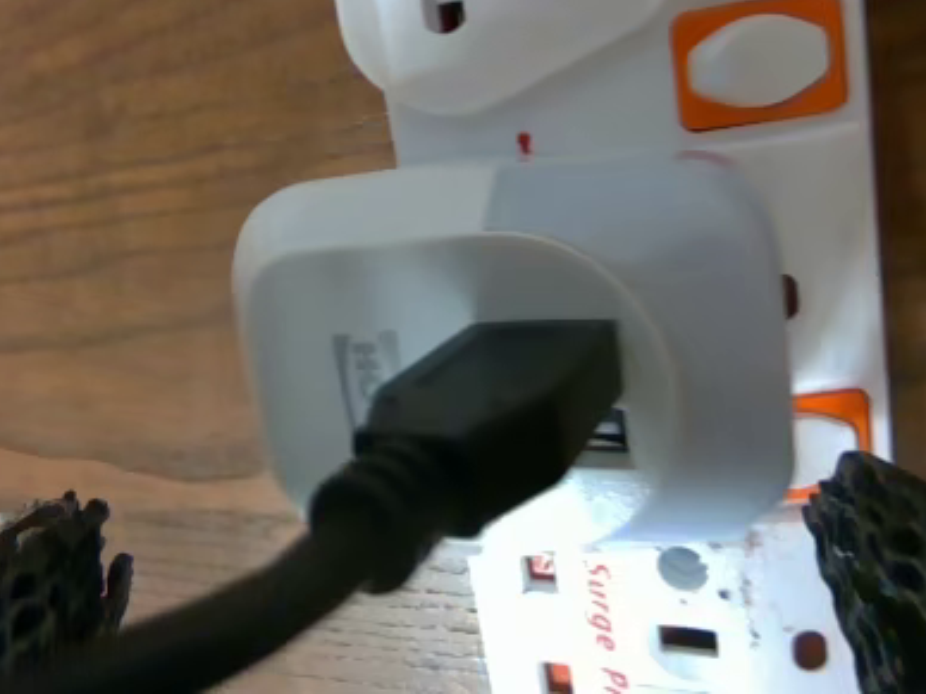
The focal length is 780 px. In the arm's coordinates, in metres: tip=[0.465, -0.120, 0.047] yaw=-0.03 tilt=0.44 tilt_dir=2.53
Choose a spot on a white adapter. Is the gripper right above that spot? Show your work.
White adapter: pixel (387, 256)
Where the gripper would land: (544, 388)
Offset right in the picture ≈ -0.004 m
Offset up in the picture ≈ 0.036 m
Picture right, in the arm's axes = (cos(yaw), sin(yaw)) = (cos(-0.03), sin(-0.03)) = (1.000, -0.030)
Picture up, in the arm's axes = (-sin(yaw), cos(yaw)) = (0.030, 1.000)
Move = offset right × picture right + offset up × picture up = -0.004 × (1.000, -0.030) + 0.036 × (0.030, 1.000) = (-0.003, 0.036) m
New position = tip + move = (0.465, -0.120) + (-0.003, 0.036) = (0.462, -0.084) m
Length of the move = √((-0.003)² + 0.036²) = 0.036 m
Lined up (within 0.02 m)? 0.036 ≥ 0.02, so no
